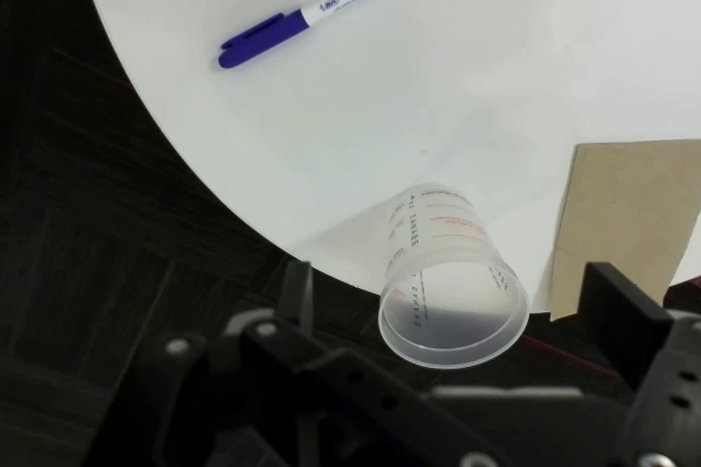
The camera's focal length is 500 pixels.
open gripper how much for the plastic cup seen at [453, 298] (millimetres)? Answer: 82 mm.
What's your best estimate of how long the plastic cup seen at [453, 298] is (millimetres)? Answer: 118 mm.
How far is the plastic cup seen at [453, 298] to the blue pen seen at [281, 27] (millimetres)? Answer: 215 mm.
